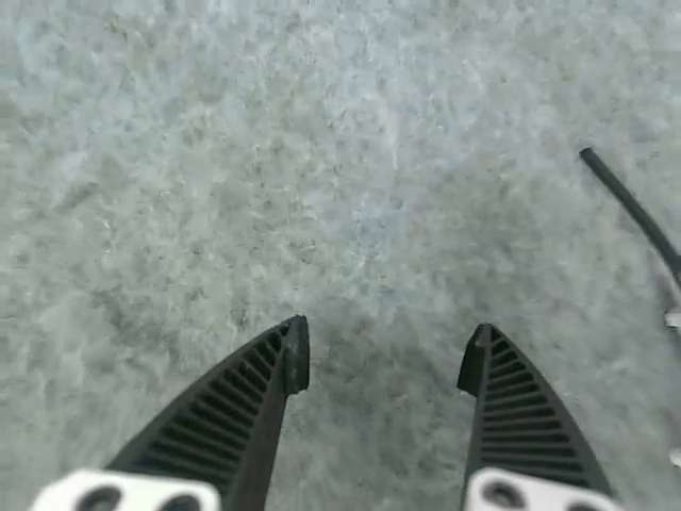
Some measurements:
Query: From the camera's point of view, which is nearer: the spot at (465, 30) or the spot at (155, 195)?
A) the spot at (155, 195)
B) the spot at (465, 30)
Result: A
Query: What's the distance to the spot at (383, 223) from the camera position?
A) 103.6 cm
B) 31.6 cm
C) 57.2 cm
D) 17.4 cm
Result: D
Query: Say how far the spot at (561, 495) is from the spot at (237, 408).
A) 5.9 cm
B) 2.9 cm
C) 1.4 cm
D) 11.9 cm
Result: A
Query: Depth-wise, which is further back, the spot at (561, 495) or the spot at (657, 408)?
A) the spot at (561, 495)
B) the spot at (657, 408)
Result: B
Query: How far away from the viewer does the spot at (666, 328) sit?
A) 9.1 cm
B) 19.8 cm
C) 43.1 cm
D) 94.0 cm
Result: B
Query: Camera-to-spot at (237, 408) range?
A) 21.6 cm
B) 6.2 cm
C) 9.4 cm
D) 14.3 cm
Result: C
